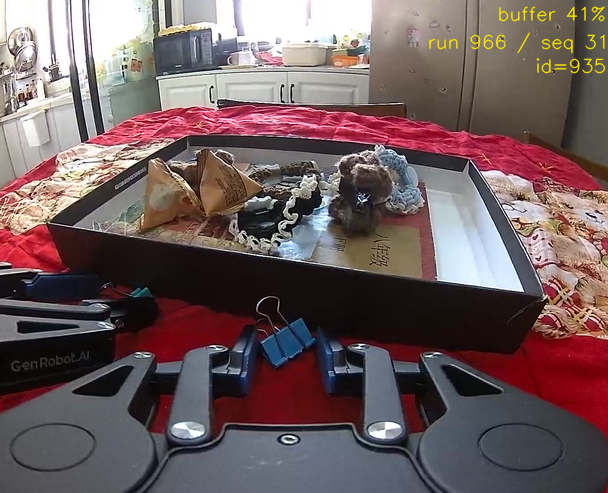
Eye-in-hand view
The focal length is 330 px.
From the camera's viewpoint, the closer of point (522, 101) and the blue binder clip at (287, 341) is the blue binder clip at (287, 341).
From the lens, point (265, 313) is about 17.3 cm away.
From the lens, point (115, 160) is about 42.5 cm away.
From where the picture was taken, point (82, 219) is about 22.8 cm away.
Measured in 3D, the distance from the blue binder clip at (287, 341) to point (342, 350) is 5.6 cm.
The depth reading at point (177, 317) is 17.7 cm.
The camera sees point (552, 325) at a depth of 16.1 cm.
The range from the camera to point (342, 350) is 10.6 cm.
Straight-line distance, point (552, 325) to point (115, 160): 53.4 cm.
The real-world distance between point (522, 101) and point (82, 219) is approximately 149.4 cm.
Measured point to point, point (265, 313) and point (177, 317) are 5.2 cm apart.
